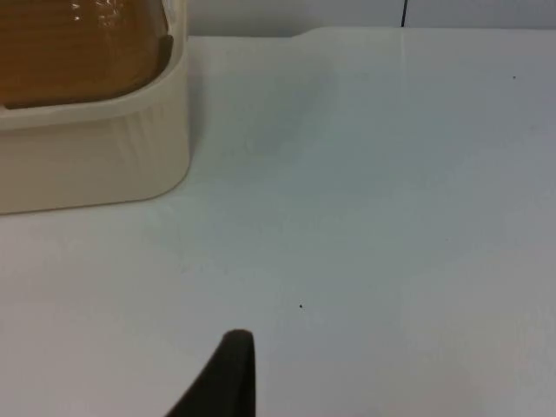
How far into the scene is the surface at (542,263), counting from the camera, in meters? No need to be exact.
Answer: About 0.45 m from the camera.
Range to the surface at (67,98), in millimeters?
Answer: The surface at (67,98) sits about 398 mm away.
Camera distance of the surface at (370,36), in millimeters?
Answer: Depth: 708 mm.
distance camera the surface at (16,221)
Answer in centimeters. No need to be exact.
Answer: About 50 cm.
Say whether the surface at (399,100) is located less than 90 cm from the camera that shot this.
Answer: Yep
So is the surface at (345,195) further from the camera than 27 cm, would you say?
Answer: Yep
